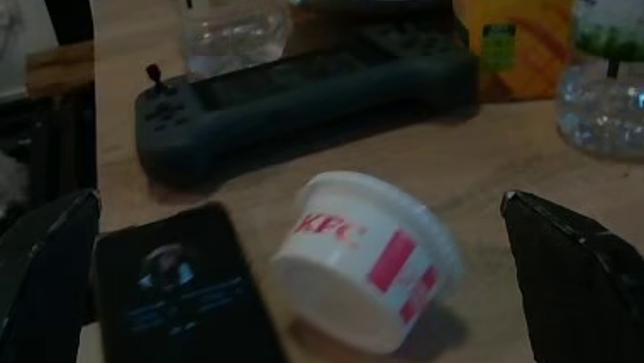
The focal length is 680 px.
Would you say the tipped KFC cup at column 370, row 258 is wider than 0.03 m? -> yes
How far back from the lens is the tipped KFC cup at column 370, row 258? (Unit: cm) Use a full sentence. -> The estimated depth of the tipped KFC cup at column 370, row 258 from the camera is 23.8 cm.
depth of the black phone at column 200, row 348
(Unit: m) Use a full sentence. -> Along the camera's viewing axis, the black phone at column 200, row 348 is 0.267 m out.
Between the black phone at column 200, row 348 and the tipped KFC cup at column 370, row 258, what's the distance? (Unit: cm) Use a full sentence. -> The vector from the black phone at column 200, row 348 to the tipped KFC cup at column 370, row 258 has a length of 8.0 cm.
